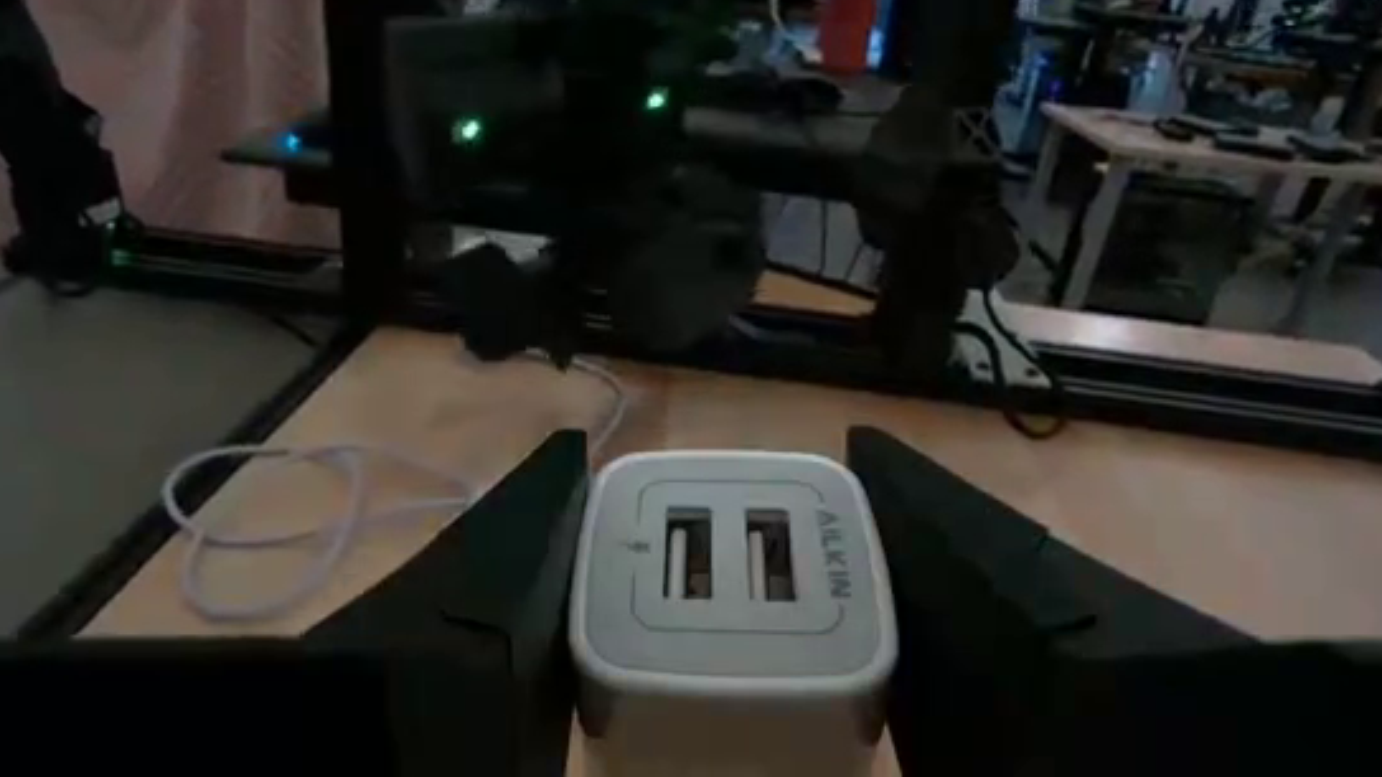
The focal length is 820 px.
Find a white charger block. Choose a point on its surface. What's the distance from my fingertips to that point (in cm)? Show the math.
Where the fingertips would meet: pixel (715, 462), depth ≈ 10.9 cm
White charger block: pixel (732, 597), depth ≈ 7.3 cm
Ahead = object depth − fingertip depth = 7.3 − 10.9 = -3.6 cm
Right of the fingertips ≈ -0.2 cm
Down from the fingertips ≈ 0.6 cm
Distance = √(ahead² + right² + down²) = √((-3.6)² + (-0.2)² + 0.6²) = 3.7 cm
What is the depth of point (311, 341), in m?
0.510
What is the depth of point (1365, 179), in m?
1.981
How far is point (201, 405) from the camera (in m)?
0.441
